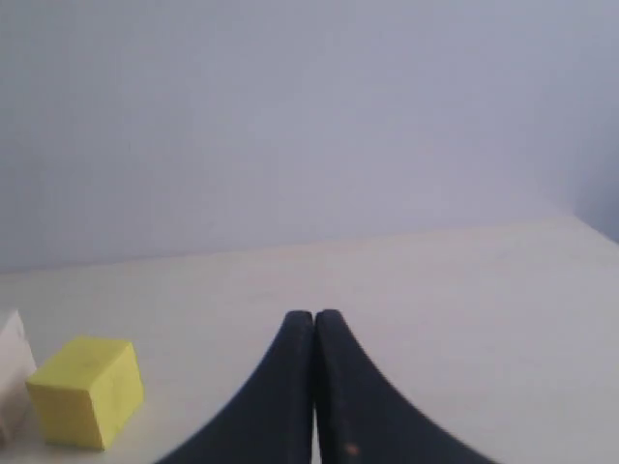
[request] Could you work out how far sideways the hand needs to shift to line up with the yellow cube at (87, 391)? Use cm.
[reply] left: 16.8
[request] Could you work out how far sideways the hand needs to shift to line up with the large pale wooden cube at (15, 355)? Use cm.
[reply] left: 26.4
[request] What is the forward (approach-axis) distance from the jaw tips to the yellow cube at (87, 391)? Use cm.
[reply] 20.0
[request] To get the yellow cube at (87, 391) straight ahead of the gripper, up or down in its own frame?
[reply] down
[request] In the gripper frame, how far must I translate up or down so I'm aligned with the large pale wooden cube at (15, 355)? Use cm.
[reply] down: 20.1
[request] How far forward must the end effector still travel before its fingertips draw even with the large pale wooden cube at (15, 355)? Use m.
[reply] 0.267
